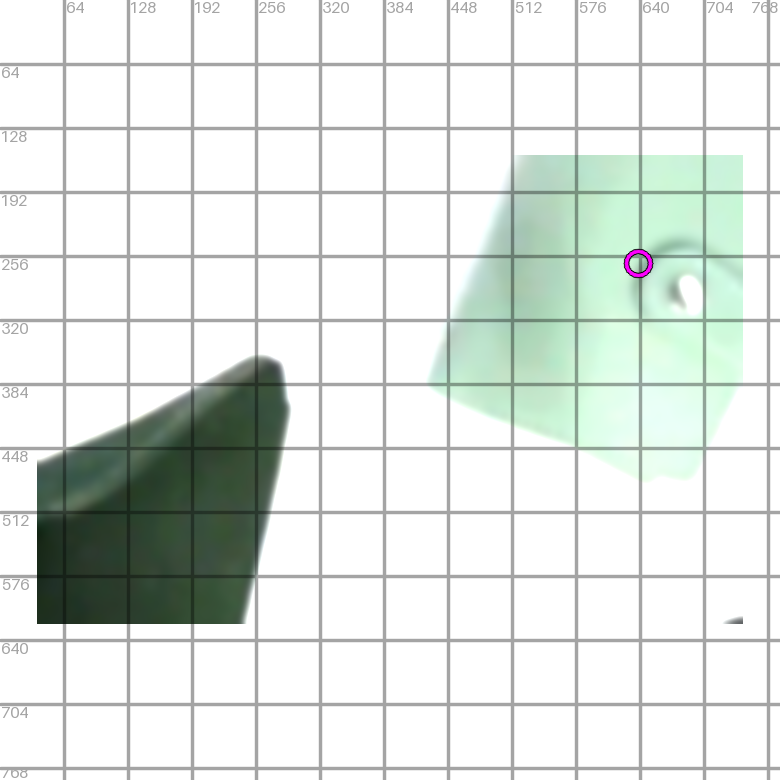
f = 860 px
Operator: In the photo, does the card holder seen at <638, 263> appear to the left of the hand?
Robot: no
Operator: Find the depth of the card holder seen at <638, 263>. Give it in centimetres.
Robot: ~22.2 cm
